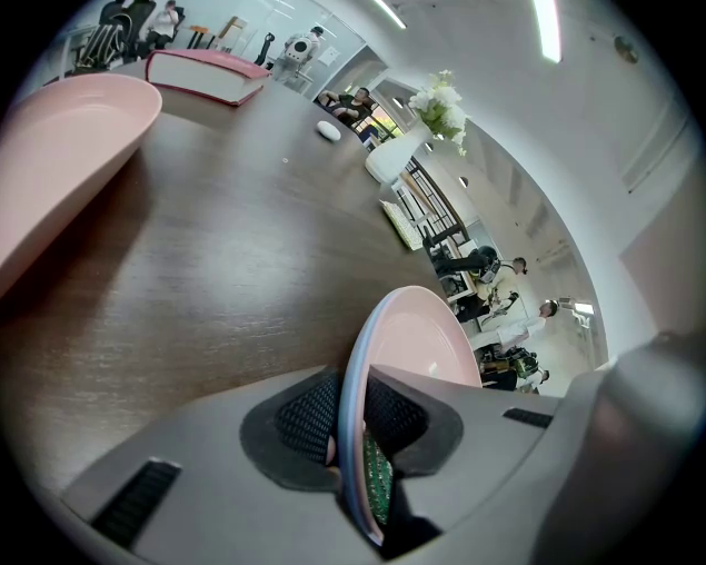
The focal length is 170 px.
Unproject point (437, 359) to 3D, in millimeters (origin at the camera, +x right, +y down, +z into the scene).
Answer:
(109, 99, 192)

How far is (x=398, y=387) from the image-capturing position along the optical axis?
0.075 metres

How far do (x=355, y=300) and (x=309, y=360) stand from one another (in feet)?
0.232

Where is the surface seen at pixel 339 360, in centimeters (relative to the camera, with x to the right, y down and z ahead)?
(-1.0, 5.7, 11.6)

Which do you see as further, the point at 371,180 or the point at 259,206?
the point at 371,180

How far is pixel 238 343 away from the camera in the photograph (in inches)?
2.99

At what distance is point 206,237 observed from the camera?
0.273 ft

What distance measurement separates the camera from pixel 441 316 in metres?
0.205

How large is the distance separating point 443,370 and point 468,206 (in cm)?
526.8

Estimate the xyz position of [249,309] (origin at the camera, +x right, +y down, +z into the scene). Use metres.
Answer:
(-0.060, 0.016, 0.088)

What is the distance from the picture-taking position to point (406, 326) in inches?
6.65

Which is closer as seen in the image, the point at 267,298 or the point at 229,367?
the point at 229,367

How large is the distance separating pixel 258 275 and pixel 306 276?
0.037 m

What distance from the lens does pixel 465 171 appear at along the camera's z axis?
360.6cm

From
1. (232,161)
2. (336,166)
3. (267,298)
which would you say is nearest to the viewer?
(267,298)

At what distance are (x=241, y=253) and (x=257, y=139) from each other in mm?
177

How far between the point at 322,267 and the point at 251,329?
0.079 meters

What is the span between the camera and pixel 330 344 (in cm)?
11.7

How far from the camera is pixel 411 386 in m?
0.074

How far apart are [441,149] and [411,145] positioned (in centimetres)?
527.1

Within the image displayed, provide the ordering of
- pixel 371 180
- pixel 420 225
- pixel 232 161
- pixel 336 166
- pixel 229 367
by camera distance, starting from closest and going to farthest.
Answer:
pixel 229 367, pixel 232 161, pixel 336 166, pixel 371 180, pixel 420 225

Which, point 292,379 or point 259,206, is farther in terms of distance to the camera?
point 259,206

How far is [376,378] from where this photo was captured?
0.284 ft
